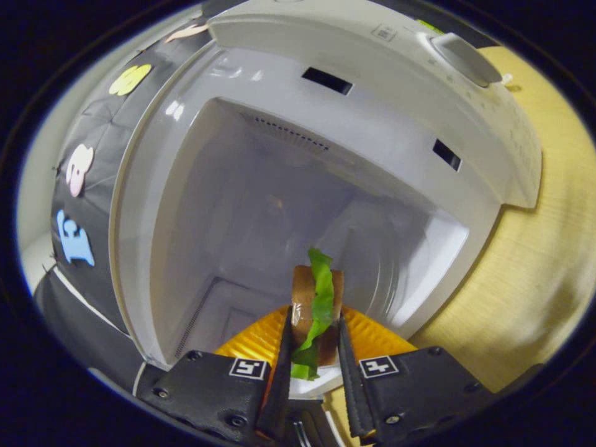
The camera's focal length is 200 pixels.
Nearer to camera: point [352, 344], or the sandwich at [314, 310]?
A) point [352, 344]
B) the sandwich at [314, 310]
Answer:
A)
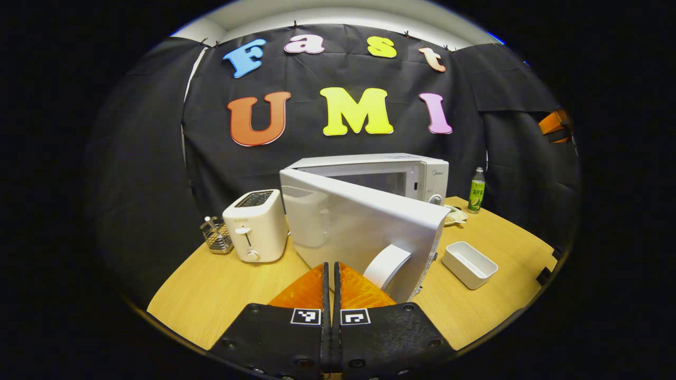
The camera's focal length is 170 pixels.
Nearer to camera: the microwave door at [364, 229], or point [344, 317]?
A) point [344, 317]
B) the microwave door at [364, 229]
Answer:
A)
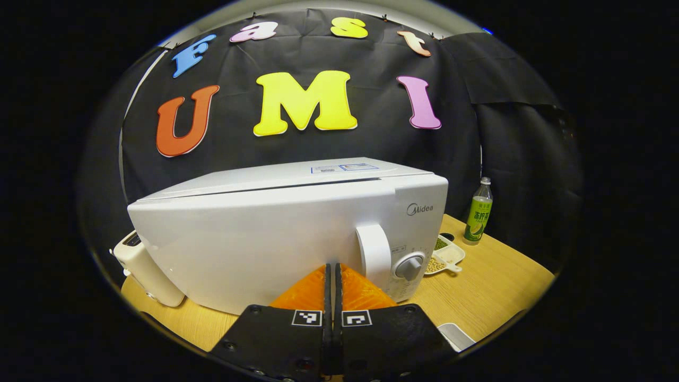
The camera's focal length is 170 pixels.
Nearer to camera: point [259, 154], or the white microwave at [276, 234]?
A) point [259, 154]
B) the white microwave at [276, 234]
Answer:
B)
